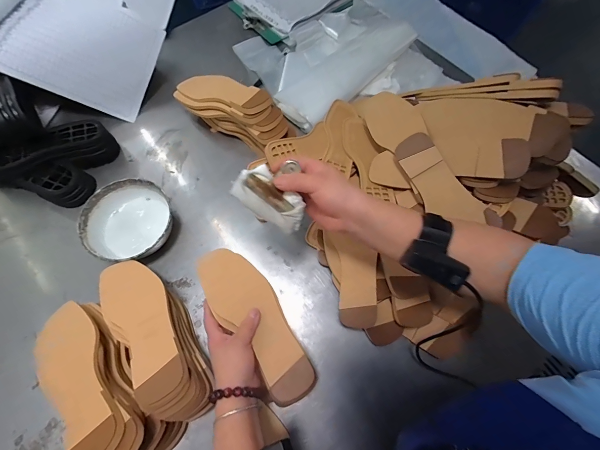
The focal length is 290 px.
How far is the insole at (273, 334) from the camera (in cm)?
42.1
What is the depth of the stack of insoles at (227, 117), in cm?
57.7
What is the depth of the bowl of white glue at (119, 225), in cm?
51.5
